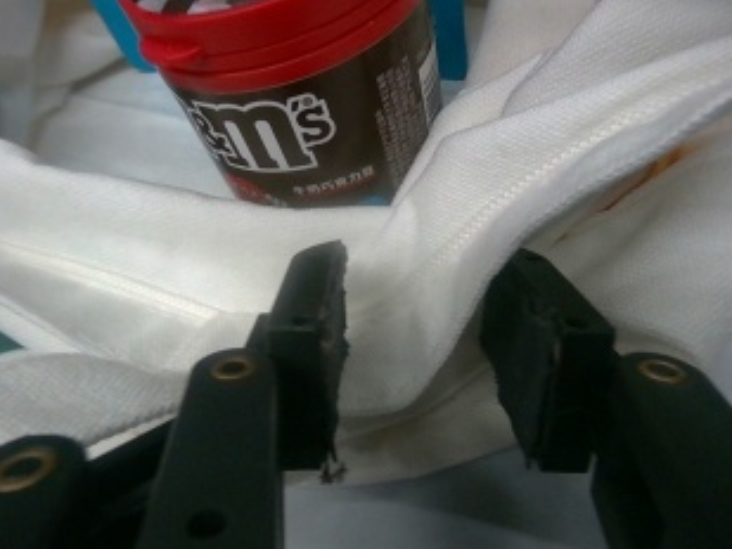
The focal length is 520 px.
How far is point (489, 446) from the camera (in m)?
0.106
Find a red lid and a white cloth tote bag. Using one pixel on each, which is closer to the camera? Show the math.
Red lid: at (259, 46), depth ≈ 9.1 cm
White cloth tote bag: at (39, 211), depth ≈ 12.4 cm
Comparison: 9.1 < 12.4
Answer: red lid
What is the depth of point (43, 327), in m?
0.106
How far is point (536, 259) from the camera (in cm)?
8.8
